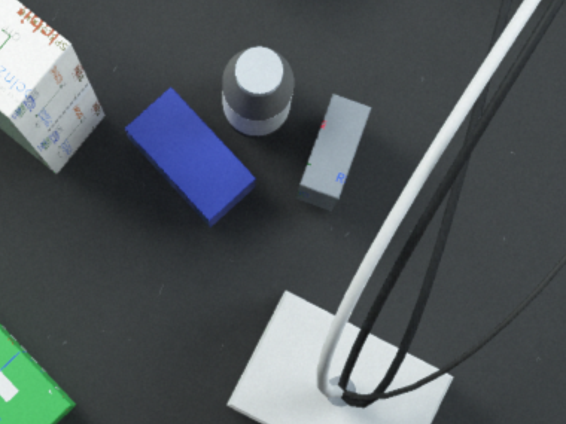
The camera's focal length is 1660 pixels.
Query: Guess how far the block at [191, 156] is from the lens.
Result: 1134 millimetres
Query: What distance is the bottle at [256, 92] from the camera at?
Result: 1051 millimetres
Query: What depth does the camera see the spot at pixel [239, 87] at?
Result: 1070 millimetres
